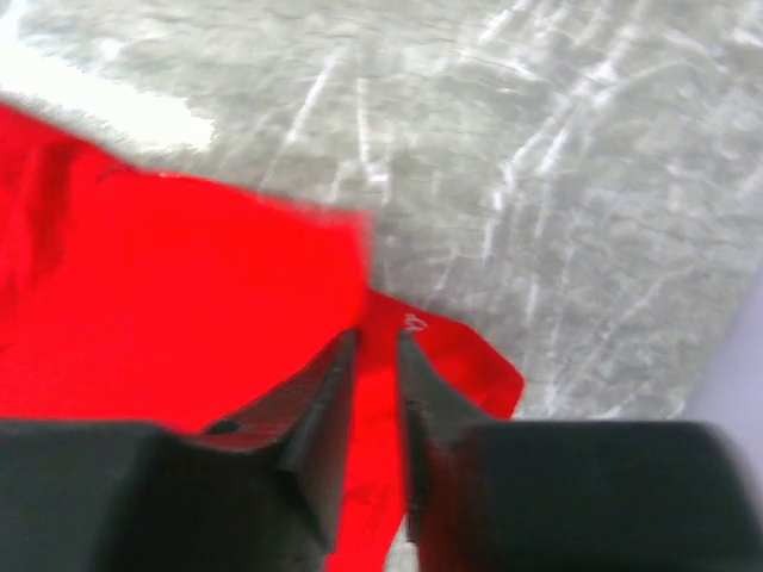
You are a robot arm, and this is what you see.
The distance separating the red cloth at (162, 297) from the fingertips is 11.0 centimeters.
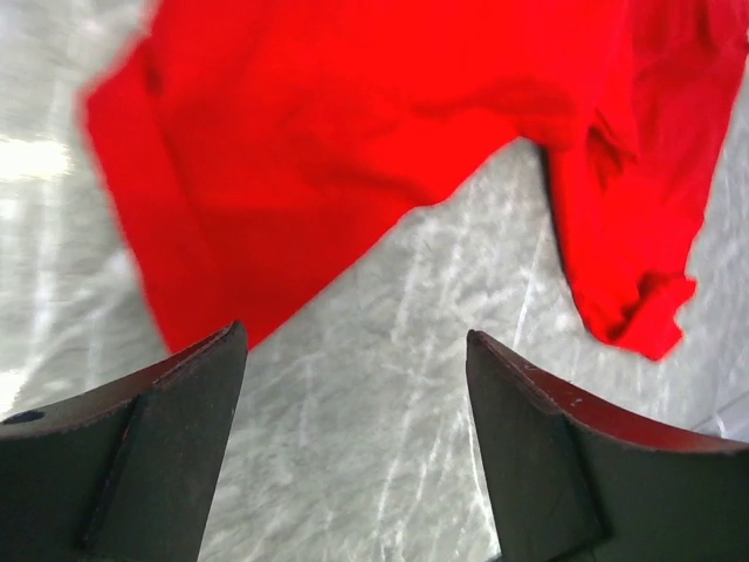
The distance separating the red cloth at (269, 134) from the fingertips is 11.9 centimeters.
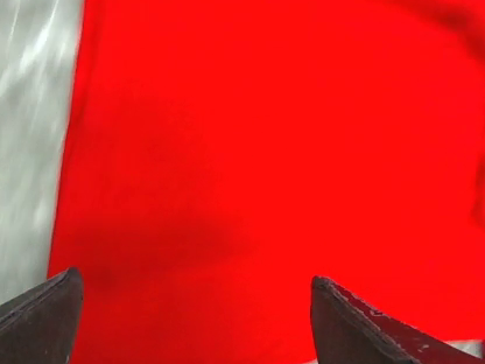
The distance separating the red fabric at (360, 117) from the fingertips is 23.4 centimeters.
